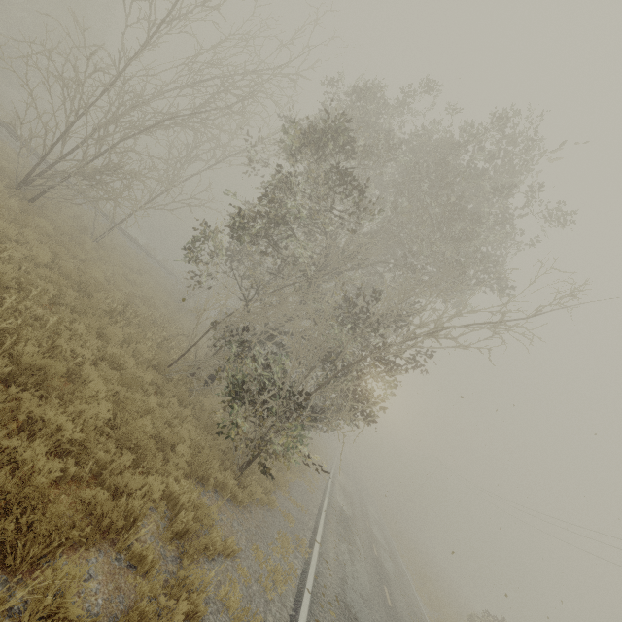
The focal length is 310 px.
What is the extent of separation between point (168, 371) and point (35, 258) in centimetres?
507

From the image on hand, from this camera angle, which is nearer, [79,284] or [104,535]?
[104,535]

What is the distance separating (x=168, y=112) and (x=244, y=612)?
18283 millimetres

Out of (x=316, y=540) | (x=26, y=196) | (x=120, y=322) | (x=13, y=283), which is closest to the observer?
(x=13, y=283)

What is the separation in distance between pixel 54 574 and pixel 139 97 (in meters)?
16.0

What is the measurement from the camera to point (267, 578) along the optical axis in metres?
6.78

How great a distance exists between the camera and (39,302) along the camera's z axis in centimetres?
721

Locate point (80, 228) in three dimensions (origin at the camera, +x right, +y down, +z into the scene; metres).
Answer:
(-12.20, -4.34, 16.44)

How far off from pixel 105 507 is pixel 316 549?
8.52m

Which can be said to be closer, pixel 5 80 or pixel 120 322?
pixel 120 322

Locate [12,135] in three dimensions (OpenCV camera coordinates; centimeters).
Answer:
(-1835, -1077, 1909)

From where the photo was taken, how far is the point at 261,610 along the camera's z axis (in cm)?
593

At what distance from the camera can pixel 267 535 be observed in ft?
27.8

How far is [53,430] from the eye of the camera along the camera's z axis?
4.71 m

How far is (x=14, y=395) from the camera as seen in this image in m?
4.97

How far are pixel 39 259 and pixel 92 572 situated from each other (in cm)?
870

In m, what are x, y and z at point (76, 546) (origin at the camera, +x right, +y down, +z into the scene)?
(-2.99, 3.00, 3.96)

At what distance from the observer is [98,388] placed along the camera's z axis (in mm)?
6320

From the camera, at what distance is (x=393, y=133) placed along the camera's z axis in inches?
495

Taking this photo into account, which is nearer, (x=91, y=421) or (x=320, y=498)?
(x=91, y=421)

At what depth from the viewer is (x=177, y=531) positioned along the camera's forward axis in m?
5.34

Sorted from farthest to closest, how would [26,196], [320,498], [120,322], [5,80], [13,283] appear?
[5,80] > [320,498] > [26,196] > [120,322] > [13,283]
